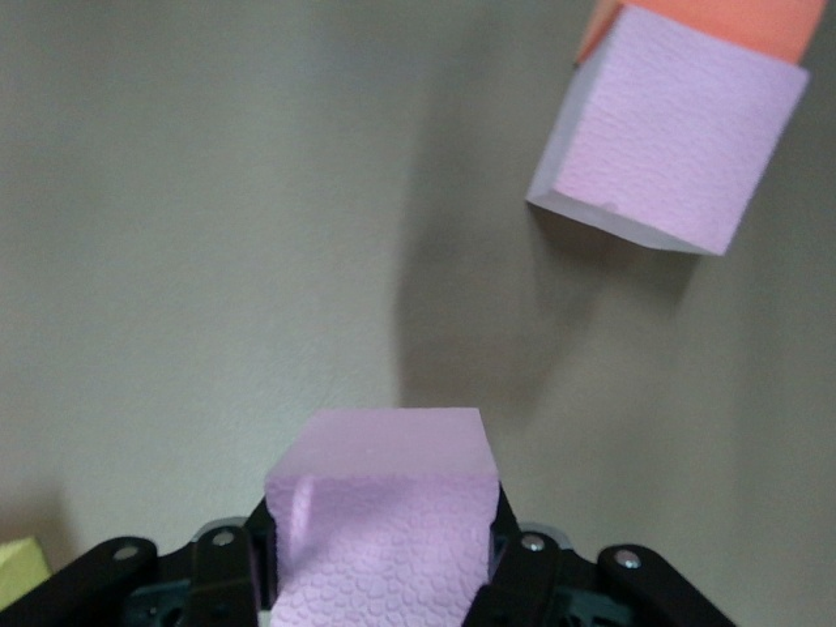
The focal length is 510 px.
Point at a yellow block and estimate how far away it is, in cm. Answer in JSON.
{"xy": [24, 568], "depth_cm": 25.9}
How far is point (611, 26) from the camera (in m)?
0.16
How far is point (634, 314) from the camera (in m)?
0.23
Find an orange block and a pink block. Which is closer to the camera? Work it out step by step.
Orange block: pixel (776, 29), depth ≈ 15.2 cm
Pink block: pixel (382, 495), depth ≈ 11.9 cm
Comparison: 11.9 < 15.2
Closer: pink block
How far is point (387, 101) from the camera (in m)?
0.22
